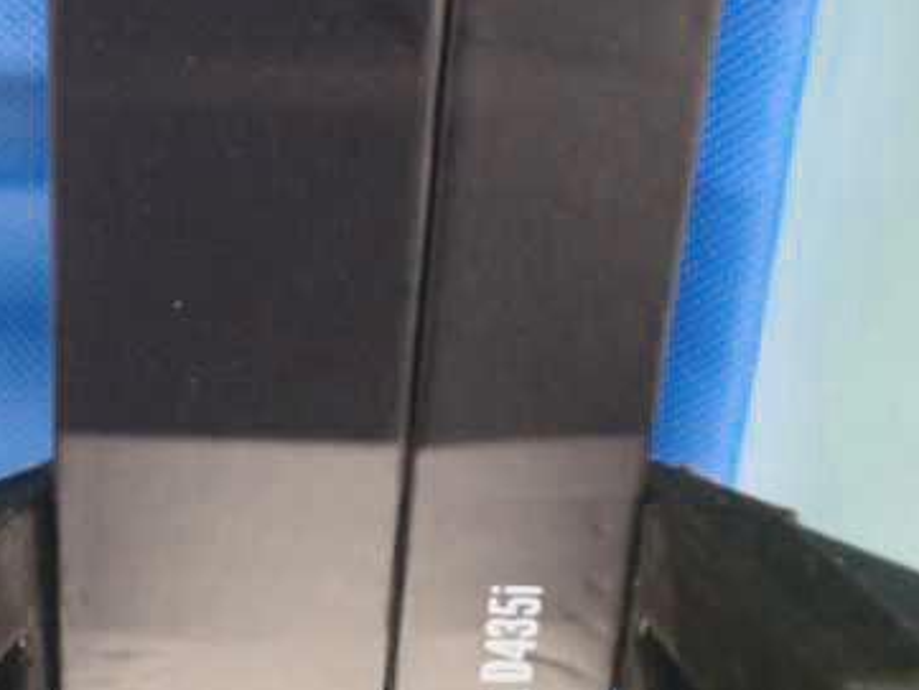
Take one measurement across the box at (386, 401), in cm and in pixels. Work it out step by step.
Physical size ≈ 5.1 cm
Edges: (57, 401), (655, 401)
Apparent size = 655 - 57 = 598 px
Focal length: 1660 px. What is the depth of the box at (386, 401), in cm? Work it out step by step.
Distance from the camera = focal length * physical size / apparent size = 1660 * 5.1 / 598 = 14.2 cm
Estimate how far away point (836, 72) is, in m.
0.213
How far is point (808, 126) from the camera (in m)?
0.220
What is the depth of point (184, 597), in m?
0.149
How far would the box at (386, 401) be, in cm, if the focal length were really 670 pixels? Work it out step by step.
Distance from the camera = focal length * physical size / apparent size = 670 * 5.1 / 598 = 5.7 cm
